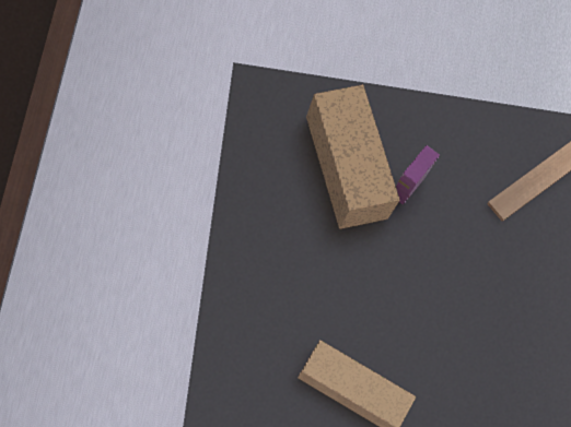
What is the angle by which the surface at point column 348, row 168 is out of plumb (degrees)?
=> 90
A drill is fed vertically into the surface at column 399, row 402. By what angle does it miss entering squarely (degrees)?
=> 0
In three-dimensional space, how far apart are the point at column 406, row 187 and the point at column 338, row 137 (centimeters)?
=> 8.0
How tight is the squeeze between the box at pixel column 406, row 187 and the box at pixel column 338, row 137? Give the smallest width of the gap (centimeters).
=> 0.9
